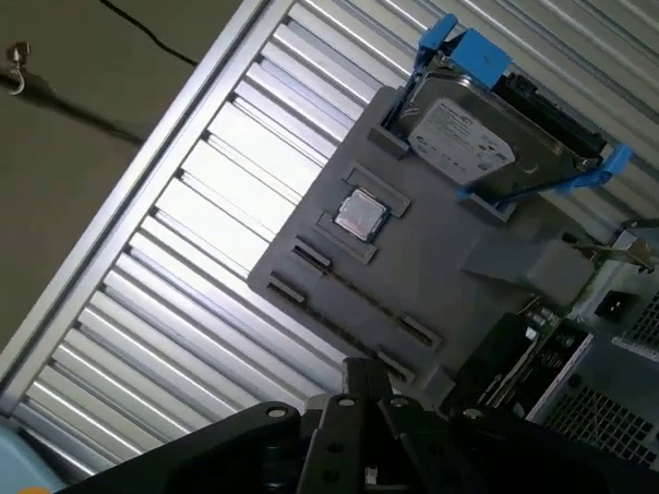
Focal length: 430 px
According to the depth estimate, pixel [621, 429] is 245 mm from the camera.
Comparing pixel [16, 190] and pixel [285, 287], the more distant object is pixel [16, 190].
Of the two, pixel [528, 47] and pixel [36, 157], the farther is pixel [36, 157].
